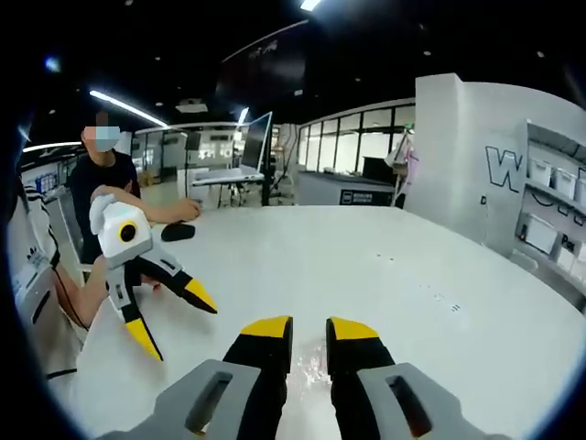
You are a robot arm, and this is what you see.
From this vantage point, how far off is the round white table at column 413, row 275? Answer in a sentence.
Along the camera's viewing axis, the round white table at column 413, row 275 is 384 millimeters out.

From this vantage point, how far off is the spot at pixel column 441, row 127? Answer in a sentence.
Along the camera's viewing axis, the spot at pixel column 441, row 127 is 2263 millimeters out.

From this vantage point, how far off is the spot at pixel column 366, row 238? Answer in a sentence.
Along the camera's viewing axis, the spot at pixel column 366, row 238 is 568 millimeters out.

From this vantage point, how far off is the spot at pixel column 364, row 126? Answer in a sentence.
Along the camera's viewing axis, the spot at pixel column 364, row 126 is 4069 millimeters out.

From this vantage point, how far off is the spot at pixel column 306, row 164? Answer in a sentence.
Along the camera's viewing axis, the spot at pixel column 306, row 164 is 5765 millimeters out.

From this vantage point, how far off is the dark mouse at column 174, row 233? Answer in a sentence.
Along the camera's viewing axis, the dark mouse at column 174, row 233 is 418 millimeters out.

